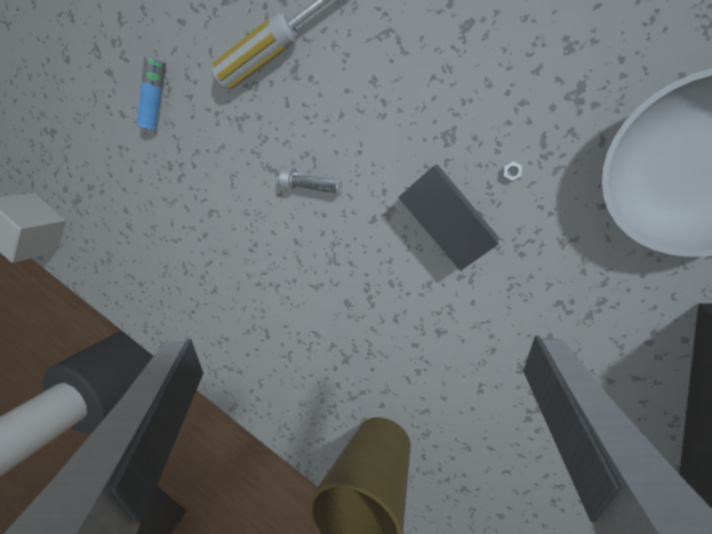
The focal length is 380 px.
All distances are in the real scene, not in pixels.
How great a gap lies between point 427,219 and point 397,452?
0.586 feet

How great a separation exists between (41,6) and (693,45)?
45.0 cm

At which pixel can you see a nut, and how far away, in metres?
(518,172), 0.229 metres

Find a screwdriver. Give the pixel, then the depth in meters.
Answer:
(260, 47), 0.242 meters

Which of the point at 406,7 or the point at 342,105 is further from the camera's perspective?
the point at 342,105

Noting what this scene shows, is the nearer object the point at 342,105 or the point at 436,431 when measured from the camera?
the point at 342,105

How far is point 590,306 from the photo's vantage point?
0.24 m

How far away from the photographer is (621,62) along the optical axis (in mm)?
203

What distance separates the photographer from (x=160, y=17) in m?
0.28

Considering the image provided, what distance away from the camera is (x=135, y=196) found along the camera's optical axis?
0.34 metres

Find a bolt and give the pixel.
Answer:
(307, 181)

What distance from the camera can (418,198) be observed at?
0.773ft

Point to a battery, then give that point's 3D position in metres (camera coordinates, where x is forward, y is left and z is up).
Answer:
(150, 92), at (0.286, 0.153, 0.130)

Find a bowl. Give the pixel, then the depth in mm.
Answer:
(665, 169), 207 mm

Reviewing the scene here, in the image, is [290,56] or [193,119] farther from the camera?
[193,119]

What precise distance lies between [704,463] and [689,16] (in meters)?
0.24

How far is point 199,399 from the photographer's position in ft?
4.49

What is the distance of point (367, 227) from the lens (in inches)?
10.87

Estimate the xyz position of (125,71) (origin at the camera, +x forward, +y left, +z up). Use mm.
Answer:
(302, 182, 154)

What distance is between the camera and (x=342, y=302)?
0.30 metres

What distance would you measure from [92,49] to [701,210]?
433mm

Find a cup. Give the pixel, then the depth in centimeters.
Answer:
[369, 474], 25.9 centimeters

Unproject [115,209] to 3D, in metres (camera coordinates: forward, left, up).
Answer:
(0.350, 0.220, 0.052)
